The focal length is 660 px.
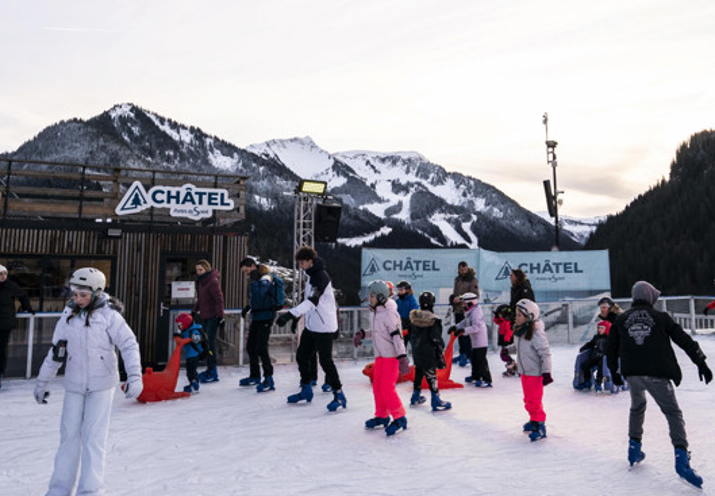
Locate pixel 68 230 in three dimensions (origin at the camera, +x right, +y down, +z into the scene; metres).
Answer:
(-6.03, -0.40, 14.13)

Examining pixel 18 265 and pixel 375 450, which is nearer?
pixel 375 450

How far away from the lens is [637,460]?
5.71 meters

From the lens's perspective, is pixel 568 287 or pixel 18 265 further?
pixel 568 287

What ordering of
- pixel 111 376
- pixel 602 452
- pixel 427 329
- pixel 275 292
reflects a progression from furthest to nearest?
pixel 275 292, pixel 427 329, pixel 602 452, pixel 111 376

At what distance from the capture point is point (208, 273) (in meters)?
10.2

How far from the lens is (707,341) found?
1625 cm

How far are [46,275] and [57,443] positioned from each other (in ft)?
26.7

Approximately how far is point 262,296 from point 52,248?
6881mm

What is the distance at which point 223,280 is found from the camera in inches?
588

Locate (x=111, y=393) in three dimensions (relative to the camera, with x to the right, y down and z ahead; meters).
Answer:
(-1.75, 1.03, 4.92)

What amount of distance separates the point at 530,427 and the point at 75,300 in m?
4.46

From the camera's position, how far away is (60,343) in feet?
16.9

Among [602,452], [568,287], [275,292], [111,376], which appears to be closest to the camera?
[111,376]

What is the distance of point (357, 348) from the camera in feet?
45.5

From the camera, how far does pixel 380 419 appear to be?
7.18 metres

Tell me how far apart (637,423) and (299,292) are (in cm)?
1752

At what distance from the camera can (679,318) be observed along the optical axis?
60.4 feet

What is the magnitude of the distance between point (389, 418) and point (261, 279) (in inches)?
125

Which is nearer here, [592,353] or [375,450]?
[375,450]

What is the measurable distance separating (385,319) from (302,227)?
46.0 ft

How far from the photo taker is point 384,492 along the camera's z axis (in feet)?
17.1

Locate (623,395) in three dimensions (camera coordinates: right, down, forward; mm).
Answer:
(3684, 2015, 9243)
